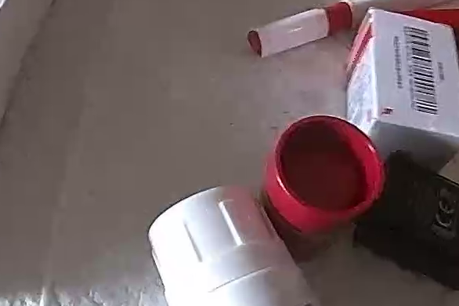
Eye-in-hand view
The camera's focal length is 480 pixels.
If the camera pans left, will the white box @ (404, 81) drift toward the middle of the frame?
no
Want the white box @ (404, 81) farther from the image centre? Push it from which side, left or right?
left
